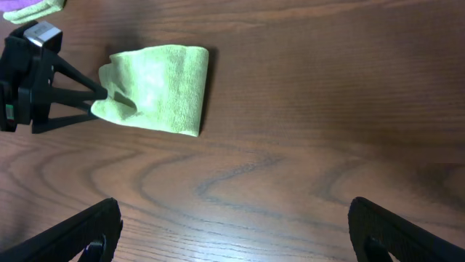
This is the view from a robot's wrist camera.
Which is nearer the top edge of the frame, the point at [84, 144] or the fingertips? The point at [84, 144].
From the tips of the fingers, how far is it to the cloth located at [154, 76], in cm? 25.1 centimeters.
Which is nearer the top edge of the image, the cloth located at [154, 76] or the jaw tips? The cloth located at [154, 76].
